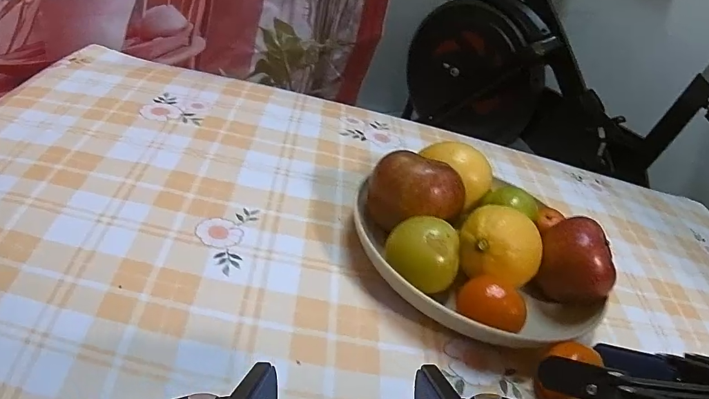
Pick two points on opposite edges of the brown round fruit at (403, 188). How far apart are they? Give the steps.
True size ≈ 6.5 cm
Endpoints: (366, 196), (460, 177)
Size in pixels = √((460 - 366)² + (196 - 177)²) = 96 px
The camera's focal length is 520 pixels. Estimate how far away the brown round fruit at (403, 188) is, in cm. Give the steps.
Depth = focal length · true size / size in pixels = 520 · 6.5 / 96 = 35.2 cm
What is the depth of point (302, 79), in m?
0.982
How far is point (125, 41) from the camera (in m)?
0.605
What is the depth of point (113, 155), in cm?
36.7
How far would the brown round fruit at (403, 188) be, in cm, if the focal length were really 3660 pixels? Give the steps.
Depth = focal length · true size / size in pixels = 3660 · 6.5 / 96 = 247.8 cm
